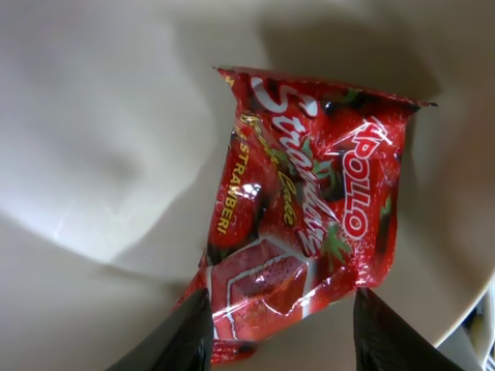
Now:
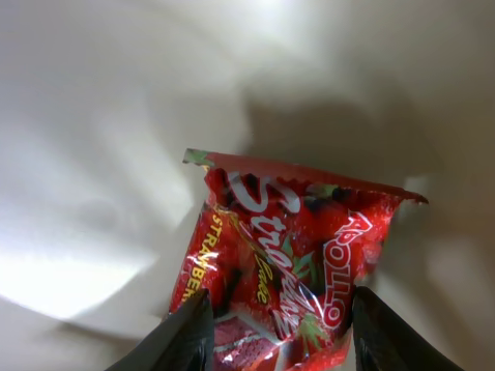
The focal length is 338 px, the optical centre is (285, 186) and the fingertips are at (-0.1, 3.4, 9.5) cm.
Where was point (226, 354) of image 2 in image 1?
[258, 276]
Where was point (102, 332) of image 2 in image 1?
[142, 273]
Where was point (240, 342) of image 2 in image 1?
[270, 262]
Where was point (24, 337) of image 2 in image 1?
[75, 277]
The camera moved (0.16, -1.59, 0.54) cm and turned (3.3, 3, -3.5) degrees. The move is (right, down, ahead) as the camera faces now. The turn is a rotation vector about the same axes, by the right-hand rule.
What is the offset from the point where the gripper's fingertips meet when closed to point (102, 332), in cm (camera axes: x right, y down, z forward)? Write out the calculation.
Match in image 1: (142, 273)
Lens distortion: small
With the camera's turn undone = (142, 273) rotated by (-3.3, -3, 3.5) degrees = (112, 287)
Parallax in y = 287 − 332 = -45 px
Pixels from centre = 287 − 186 = 101 px
Depth = (focal length × move down − pixels from centre × move ahead) ÷ parallax = (338 × (-1.59) − 101 × 0.54) ÷ (-45) = (-537.42 − 54.54) ÷ (-45) = -591.96 ÷ (-45) = 13.2 cm
Right of the camera ≈ -7.3 cm
Down from the camera ≈ 5.8 cm
From the fingertips = (right, down, depth) − fingertips = (-7.3, 5.8, 13.2) − (-0.1, 3.4, 9.5) = (-7.2, 2.4, 3.7) cm
Between the fingers? no
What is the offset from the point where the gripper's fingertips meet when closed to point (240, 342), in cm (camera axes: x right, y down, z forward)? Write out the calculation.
Match in image 1: (270, 262)
Lens distortion: small
With the camera's turn undone = (270, 262) rotated by (-3.3, -3, 3.5) degrees = (247, 281)
Parallax in y = 281 − 342 = -61 px
Pixels from centre = 281 − 186 = 95 px
Depth = (focal length × move down − pixels from centre × move ahead) ÷ parallax = (338 × (-1.59) − 95 × 0.54) ÷ (-61) = (-537.42 − 51.3) ÷ (-61) = -588.72 ÷ (-61) = 9.7 cm
Right of the camera = (x − centre x) × depth ÷ focal length = (240 − 285) × 9.7 ÷ 338 = -1.3 cm
Down from the camera = (y − centre y) × depth ÷ focal length = (342 − 186) × 9.7 ÷ 338 = 4.5 cm
From the fingertips = (right, down, depth) − fingertips = (-1.3, 4.5, 9.7) − (-0.1, 3.4, 9.5) = (-1.2, 1.1, 0.2) cm
Between the fingers? maybe
